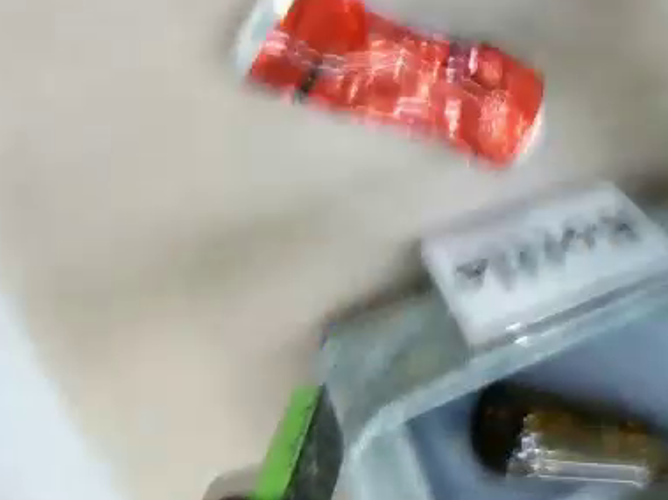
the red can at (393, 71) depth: 253 mm
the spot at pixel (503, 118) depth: 261 mm
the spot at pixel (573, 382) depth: 364 mm
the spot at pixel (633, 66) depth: 311 mm
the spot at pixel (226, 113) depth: 287 mm
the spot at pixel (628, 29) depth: 304 mm
